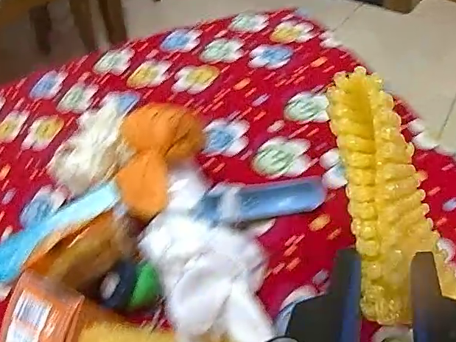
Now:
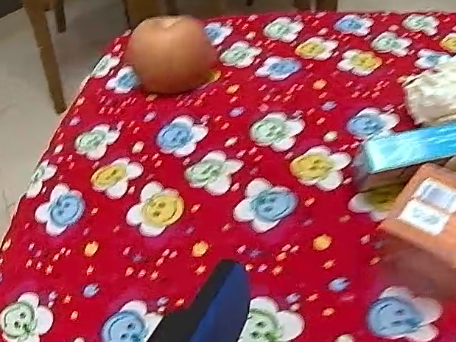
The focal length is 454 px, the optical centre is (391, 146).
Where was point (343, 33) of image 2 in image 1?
[36, 100]
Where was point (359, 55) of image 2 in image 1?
[44, 123]
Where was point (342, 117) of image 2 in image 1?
[18, 207]
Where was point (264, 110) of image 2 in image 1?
out of view
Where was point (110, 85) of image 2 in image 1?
out of view
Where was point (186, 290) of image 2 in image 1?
out of view
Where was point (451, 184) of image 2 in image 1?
[40, 295]
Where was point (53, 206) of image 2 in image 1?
out of view
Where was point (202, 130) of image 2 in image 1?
out of view
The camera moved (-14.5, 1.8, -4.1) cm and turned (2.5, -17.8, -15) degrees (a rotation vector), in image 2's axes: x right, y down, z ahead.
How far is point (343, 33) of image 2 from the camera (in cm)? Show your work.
In image 1: (36, 100)
Lens distortion: too large to triangulate
Depth by eye ≈ 44.7 cm
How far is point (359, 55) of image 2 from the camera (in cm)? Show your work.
In image 1: (44, 123)
Lens distortion: too large to triangulate
Depth by eye ≈ 41.4 cm
